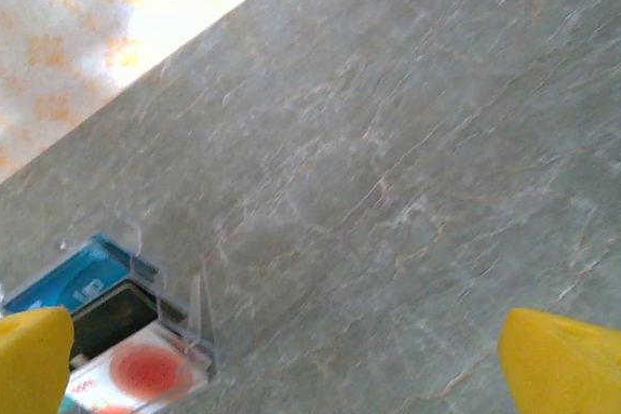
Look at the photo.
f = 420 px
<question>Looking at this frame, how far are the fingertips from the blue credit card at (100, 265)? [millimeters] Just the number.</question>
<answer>213</answer>
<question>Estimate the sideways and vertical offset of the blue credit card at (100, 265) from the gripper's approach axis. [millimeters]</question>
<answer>left by 119; down by 99</answer>
